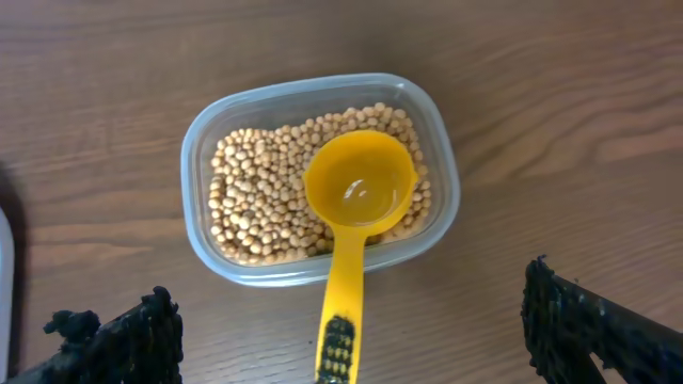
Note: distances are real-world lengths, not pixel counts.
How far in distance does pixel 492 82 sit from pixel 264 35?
0.209 metres

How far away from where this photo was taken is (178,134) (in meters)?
0.283

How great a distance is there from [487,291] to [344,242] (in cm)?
14.1

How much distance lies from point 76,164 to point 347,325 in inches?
9.92

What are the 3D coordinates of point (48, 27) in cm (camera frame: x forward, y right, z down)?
(30.3, -25.6, -14.4)

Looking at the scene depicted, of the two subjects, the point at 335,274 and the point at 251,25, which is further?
the point at 251,25

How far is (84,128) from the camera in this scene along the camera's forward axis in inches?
11.08

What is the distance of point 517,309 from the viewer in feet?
0.854

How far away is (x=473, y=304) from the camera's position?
0.853 feet

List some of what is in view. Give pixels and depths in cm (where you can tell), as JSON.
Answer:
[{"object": "bright yellow scoop", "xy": [358, 192], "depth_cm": 22.5}, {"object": "clear tub", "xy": [203, 160]}]

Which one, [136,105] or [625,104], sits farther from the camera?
[625,104]

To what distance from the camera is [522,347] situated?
25.4 centimetres

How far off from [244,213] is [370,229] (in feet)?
0.261

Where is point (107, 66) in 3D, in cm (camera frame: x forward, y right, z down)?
(29.6, -19.9, -10.7)

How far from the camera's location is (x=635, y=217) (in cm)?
28.3

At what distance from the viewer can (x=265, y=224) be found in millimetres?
215

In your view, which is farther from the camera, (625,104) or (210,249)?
(625,104)

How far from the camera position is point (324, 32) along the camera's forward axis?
0.313m
